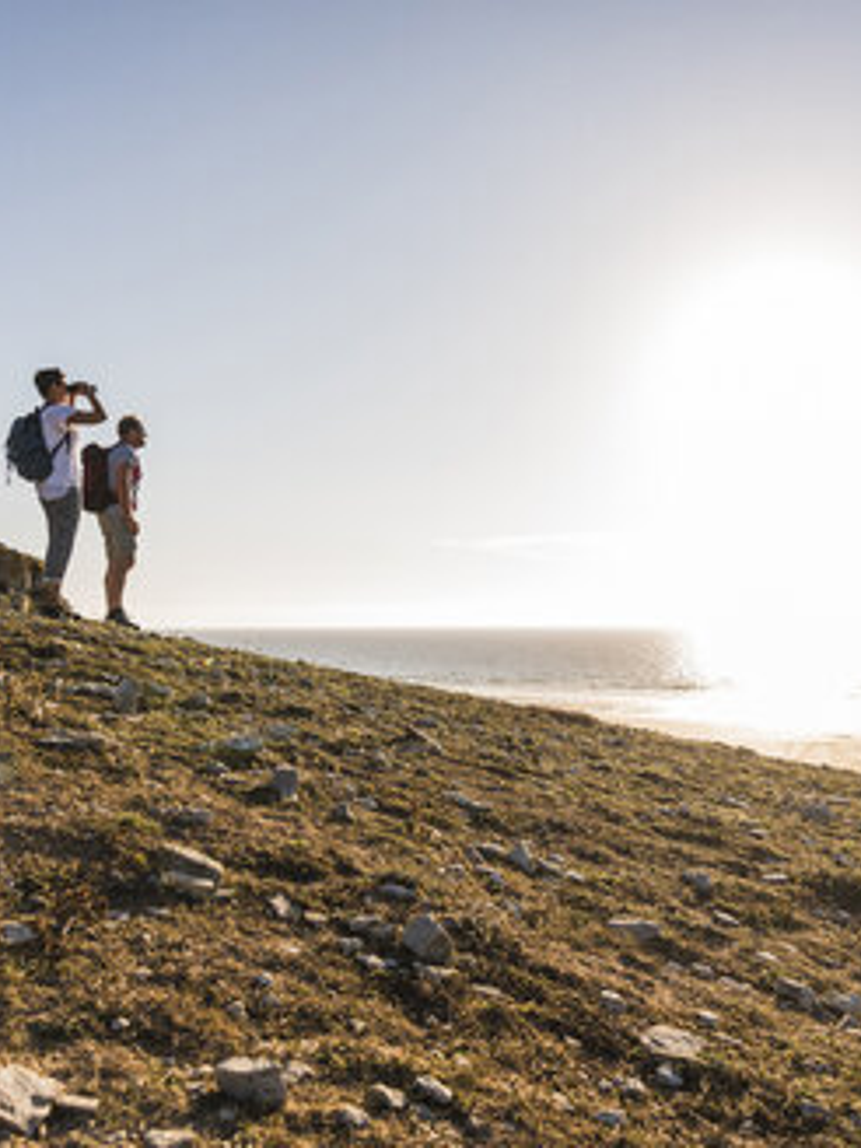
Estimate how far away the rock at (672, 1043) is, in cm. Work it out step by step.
Edges: (638, 1033), (703, 1052)
Real size ~ 39.0 cm
Size in pixels = sqrt((703 - 638)**2 + (1052 - 1033)**2) = 68 px
Focal length ~ 860 px
Depth = focal length * real size / size in pixels = 860 * 39.0 / 68 = 493.2 cm
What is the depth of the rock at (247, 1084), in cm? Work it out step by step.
Edges: (214, 1082), (291, 1082)
Real size ~ 33.2 cm
Size in pixels = 291 - 214 = 77 px
Depth = focal length * real size / size in pixels = 860 * 33.2 / 77 = 370.8 cm
